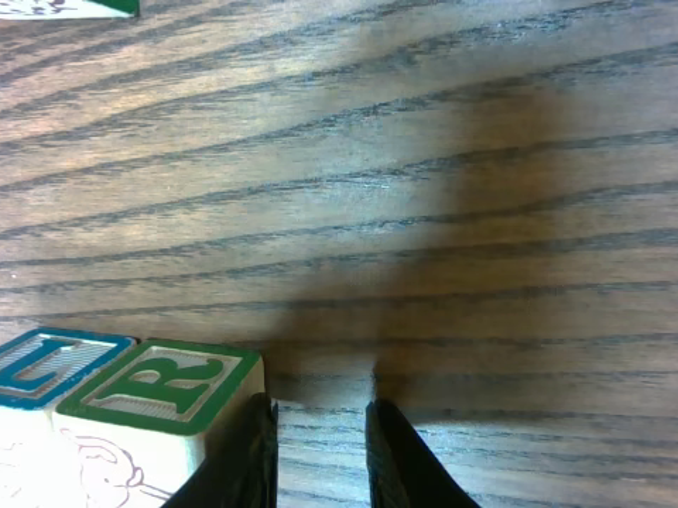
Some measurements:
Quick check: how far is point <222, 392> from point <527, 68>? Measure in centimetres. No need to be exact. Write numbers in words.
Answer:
eight centimetres
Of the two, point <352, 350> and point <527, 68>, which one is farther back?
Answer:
point <352, 350>
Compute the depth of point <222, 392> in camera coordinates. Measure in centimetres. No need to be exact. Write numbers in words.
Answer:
nine centimetres
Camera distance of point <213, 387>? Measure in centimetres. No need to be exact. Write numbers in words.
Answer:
nine centimetres
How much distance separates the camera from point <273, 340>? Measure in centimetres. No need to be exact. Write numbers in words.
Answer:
ten centimetres
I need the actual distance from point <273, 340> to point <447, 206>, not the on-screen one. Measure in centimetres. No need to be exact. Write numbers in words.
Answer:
five centimetres
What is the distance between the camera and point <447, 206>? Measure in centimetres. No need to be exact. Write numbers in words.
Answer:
eight centimetres
